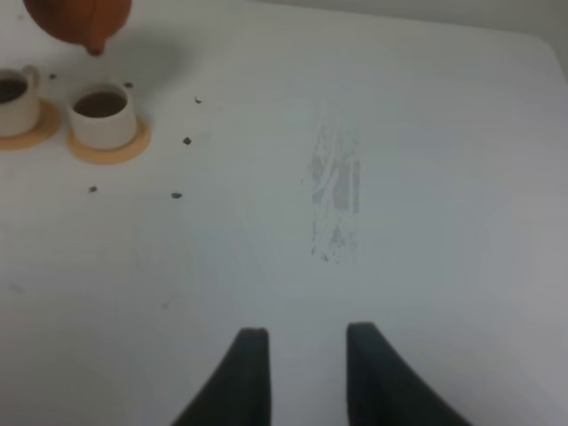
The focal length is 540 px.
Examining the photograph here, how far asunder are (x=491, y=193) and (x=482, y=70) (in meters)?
0.200

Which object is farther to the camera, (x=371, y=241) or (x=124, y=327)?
(x=371, y=241)

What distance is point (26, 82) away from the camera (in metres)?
0.497

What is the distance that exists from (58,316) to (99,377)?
1.060 feet

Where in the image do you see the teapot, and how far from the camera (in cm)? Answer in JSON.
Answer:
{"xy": [80, 17], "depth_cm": 41.1}

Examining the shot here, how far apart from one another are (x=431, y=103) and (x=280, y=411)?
37.6cm

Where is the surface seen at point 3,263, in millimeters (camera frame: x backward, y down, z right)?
(-415, 37, -214)

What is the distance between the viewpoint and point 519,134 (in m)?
0.565

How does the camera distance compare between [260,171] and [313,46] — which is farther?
[313,46]

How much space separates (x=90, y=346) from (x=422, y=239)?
0.274 meters

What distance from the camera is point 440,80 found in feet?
2.023

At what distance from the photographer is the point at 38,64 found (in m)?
0.577

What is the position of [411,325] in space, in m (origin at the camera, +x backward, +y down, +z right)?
(-0.405, 0.083, 0.094)

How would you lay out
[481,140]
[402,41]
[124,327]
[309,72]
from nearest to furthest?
[124,327] < [481,140] < [309,72] < [402,41]

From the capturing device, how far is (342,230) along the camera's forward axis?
1.511 ft

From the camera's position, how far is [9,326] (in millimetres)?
381

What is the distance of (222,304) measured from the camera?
404mm

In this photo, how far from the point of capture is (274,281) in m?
0.421
